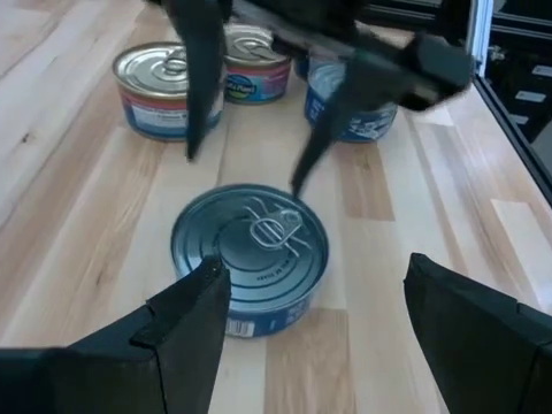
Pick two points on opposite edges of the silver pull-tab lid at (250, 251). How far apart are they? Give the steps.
True size ≈ 8.6 cm
Edges: (220, 186), (285, 327)
Size in pixels = √((285 - 220)² + (327 - 186)²) = 155 px
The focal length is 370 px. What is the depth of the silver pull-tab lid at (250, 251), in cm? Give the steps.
Distance from the camera = focal length × true size / size in pixels = 370 × 8.6 / 155 = 20.5 cm
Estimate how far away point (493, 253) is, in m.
0.264
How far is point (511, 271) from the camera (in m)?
0.255
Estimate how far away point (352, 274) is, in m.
0.236
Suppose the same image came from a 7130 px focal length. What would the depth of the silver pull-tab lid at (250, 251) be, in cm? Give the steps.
Distance from the camera = focal length × true size / size in pixels = 7130 × 8.6 / 155 = 395.6 cm
